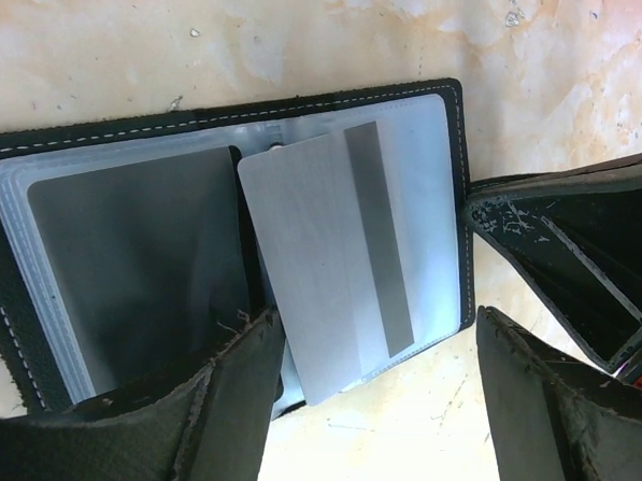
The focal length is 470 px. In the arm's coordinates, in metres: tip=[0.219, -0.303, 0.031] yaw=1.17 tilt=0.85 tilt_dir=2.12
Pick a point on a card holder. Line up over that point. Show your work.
Card holder: pixel (62, 196)
Where the gripper would land: (353, 306)
Gap right in the picture ≈ -0.080 m
Gap up in the picture ≈ 0.041 m
Picture right, in the arm's axes = (cos(yaw), sin(yaw)) = (cos(1.17), sin(1.17)) = (0.390, 0.921)
Picture up, in the arm's axes = (-sin(yaw), cos(yaw)) = (-0.921, 0.390)
Move = gap right × picture right + gap up × picture up = -0.080 × (0.390, 0.921) + 0.041 × (-0.921, 0.390) = (-0.069, -0.058) m
New position = tip + move = (0.219, -0.303) + (-0.069, -0.058) = (0.150, -0.361) m
Distance to move = √((-0.069)² + (-0.058)²) = 0.090 m
Lined up to begin with (within 0.02 m)? 0.090 ≥ 0.02, so no
